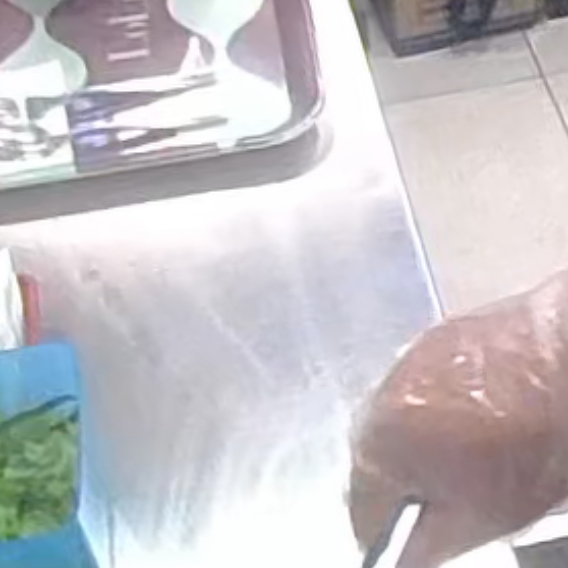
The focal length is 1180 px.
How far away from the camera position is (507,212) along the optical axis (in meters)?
2.198

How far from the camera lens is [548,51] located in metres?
2.465

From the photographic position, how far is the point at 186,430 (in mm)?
784

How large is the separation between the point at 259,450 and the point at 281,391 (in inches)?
1.68

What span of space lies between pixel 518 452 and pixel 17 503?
13.05 inches

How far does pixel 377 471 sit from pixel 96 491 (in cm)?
35.0

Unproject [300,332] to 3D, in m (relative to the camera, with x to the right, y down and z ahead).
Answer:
(0.011, 0.033, 0.812)

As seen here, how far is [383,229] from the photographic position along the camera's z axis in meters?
0.877

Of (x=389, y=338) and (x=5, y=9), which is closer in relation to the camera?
(x=389, y=338)

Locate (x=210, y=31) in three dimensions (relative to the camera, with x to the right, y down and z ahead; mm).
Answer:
(-66, -227, 1067)

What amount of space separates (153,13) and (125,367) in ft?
1.395

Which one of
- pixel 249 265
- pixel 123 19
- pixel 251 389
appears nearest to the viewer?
pixel 251 389

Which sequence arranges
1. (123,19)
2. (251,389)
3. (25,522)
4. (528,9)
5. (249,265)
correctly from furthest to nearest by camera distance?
(528,9), (123,19), (249,265), (251,389), (25,522)

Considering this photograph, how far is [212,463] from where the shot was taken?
78.8cm

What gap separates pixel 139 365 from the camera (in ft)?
2.619

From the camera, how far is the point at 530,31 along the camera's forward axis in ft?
8.253

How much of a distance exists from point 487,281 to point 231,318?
1.411 m

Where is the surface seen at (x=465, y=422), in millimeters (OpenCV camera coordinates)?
(71, 54, 458)

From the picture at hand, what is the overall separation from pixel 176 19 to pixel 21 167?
234 mm

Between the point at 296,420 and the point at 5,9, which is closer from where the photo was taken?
the point at 296,420

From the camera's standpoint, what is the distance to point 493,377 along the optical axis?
1.488ft

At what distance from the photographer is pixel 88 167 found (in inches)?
37.36

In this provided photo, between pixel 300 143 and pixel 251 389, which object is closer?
pixel 251 389
